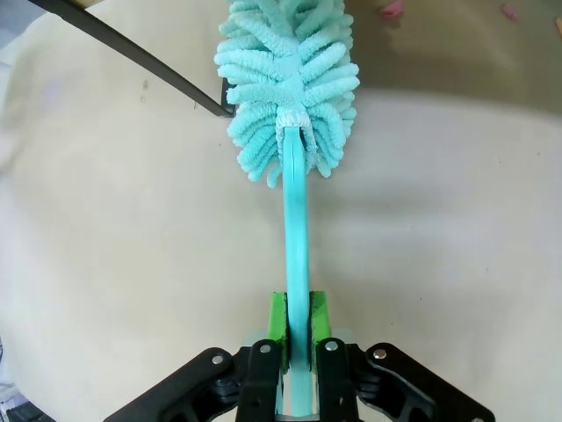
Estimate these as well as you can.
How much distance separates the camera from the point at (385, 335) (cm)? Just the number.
19.5
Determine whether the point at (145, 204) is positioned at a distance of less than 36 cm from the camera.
yes
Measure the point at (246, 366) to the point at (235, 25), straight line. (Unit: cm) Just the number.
14.1
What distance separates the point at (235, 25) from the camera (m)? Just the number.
0.129
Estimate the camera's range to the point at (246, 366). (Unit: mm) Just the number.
94
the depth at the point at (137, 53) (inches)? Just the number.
5.3
